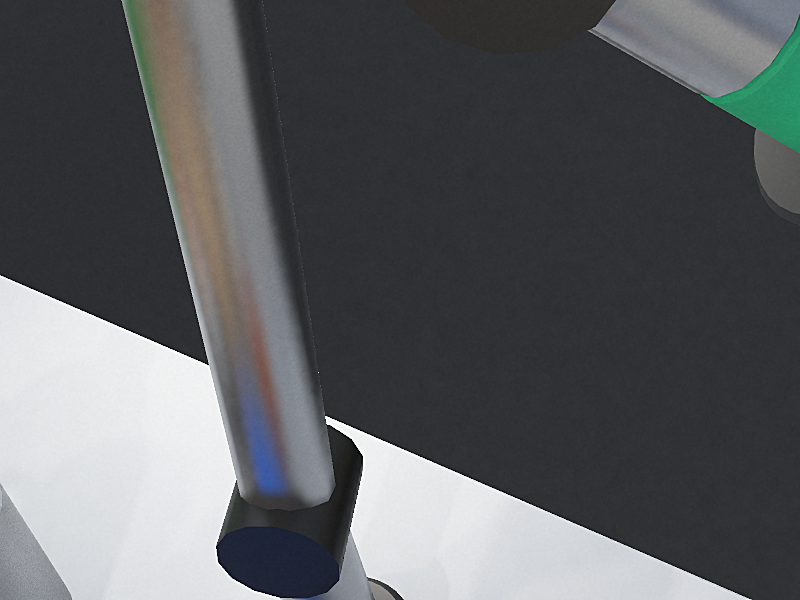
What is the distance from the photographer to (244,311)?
0.432 meters

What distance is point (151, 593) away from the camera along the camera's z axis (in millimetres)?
692

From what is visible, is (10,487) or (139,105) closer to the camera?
(10,487)

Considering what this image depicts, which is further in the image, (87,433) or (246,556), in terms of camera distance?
(87,433)

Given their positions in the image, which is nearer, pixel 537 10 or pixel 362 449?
pixel 537 10

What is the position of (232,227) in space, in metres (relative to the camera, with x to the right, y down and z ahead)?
(-0.054, -0.023, 0.405)

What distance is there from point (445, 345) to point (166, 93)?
1454mm

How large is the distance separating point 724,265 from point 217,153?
153.6 centimetres

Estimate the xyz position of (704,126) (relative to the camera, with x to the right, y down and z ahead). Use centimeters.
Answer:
(49.9, -28.4, 206.9)

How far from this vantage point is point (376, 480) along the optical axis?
721 millimetres

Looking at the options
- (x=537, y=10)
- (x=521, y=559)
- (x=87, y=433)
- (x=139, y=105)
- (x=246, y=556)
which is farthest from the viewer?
(x=139, y=105)

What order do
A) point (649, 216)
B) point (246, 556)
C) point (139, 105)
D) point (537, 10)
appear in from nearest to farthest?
point (537, 10)
point (246, 556)
point (649, 216)
point (139, 105)

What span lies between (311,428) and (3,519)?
0.712ft

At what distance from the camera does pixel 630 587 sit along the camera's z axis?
640 mm

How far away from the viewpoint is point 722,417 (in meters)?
1.629

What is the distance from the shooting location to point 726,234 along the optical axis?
1.874 m

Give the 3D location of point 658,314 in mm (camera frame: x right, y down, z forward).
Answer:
(365, 20, 1782)

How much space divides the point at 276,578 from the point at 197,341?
1409 mm

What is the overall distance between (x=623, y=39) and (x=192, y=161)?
0.488ft

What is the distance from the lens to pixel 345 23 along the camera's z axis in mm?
2514

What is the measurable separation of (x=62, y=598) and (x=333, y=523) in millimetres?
231

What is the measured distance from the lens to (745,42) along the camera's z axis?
0.963ft

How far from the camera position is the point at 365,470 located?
727 millimetres
